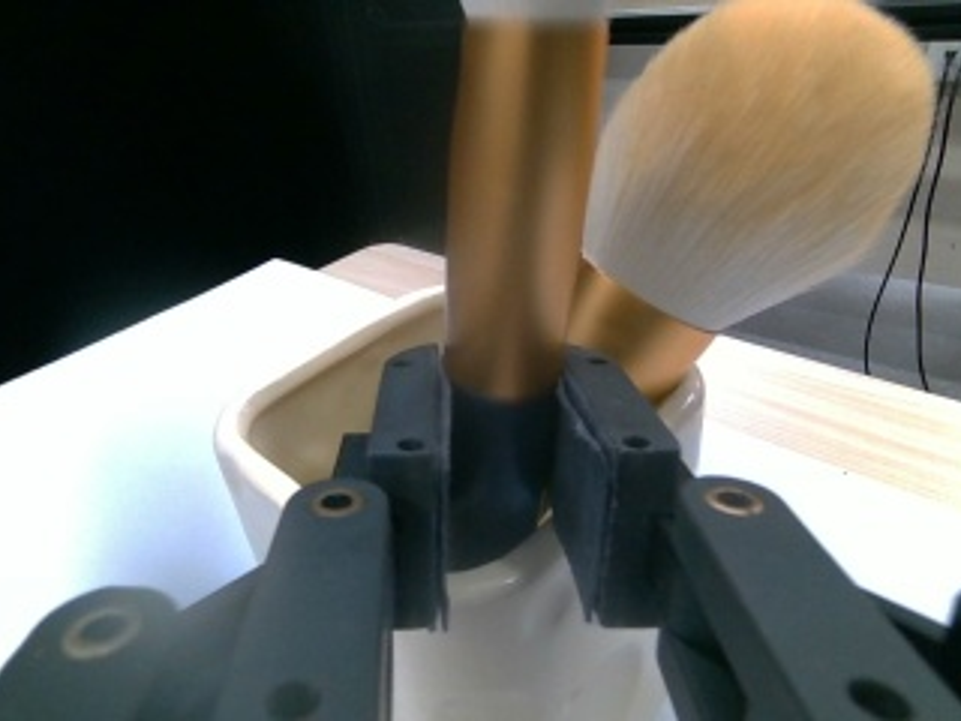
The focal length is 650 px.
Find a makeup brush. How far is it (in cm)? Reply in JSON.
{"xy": [764, 142], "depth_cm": 9.0}
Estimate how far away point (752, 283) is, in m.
0.102
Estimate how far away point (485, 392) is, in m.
0.084
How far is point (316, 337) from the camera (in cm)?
38.3
